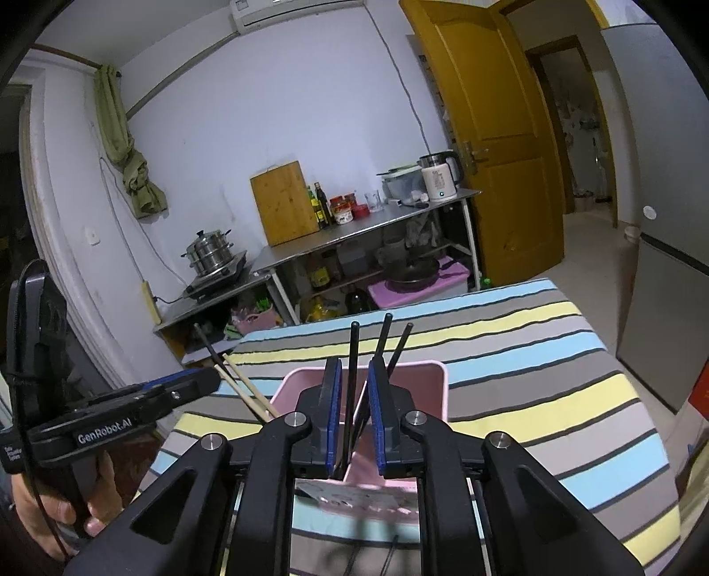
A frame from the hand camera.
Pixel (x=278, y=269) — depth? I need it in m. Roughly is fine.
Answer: 1.33 m
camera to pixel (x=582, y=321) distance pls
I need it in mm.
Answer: 324 mm
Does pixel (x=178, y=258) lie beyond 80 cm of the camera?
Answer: yes
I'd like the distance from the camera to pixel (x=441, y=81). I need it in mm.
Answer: 1048 mm
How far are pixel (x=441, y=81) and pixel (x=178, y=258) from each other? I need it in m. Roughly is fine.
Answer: 1.88 m
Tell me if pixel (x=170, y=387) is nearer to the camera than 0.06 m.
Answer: no
